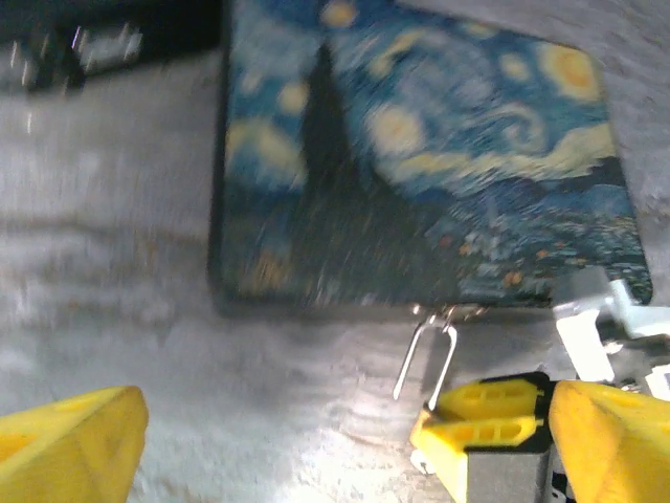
The arm's lateral step to align the jaws with the painted box located at (419, 157) is 3.7 cm right.
Viewed through the wrist-mounted camera, the painted box located at (419, 157) is displaced vertically from the gripper's boresight by 2.5 cm up.
In the gripper's forward direction, the gap from the tips to the painted box located at (419, 157) measures 14.1 cm.
